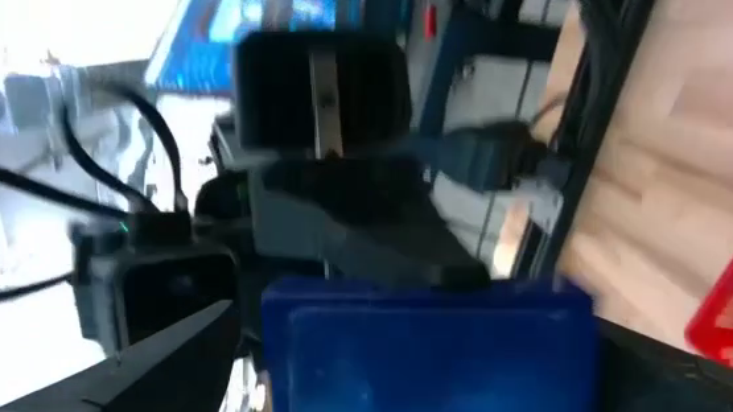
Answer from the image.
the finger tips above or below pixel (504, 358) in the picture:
above
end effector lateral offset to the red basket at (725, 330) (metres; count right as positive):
0.242
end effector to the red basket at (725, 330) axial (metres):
0.151
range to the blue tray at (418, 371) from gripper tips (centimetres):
3.4
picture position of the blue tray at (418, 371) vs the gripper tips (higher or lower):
lower
